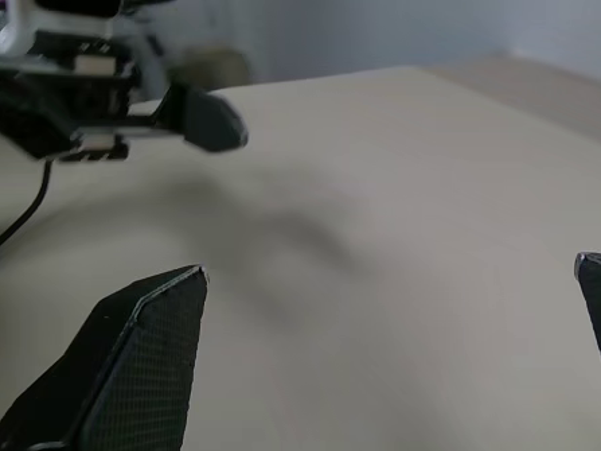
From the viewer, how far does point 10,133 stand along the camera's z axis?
27.1cm

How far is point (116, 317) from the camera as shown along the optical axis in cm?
7.3

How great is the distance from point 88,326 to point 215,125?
0.217 m

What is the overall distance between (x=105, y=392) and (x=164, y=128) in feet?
0.843

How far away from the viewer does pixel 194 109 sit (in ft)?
0.947

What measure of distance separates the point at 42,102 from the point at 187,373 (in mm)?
214

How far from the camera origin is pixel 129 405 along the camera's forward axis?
0.067 metres

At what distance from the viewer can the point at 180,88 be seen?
0.293 m

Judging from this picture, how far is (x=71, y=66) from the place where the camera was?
0.940 feet

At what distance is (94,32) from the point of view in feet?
0.947

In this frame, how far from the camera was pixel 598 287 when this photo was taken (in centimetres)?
8.9

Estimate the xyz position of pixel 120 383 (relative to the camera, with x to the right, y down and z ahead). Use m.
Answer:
(-0.022, 0.019, 0.065)

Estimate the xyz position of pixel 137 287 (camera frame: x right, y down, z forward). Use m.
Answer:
(-0.024, 0.009, 0.081)

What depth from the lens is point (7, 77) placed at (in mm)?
264

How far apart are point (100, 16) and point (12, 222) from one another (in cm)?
20.9

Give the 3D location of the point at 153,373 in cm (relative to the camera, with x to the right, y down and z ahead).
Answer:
(-2.0, 2.0, 7.4)
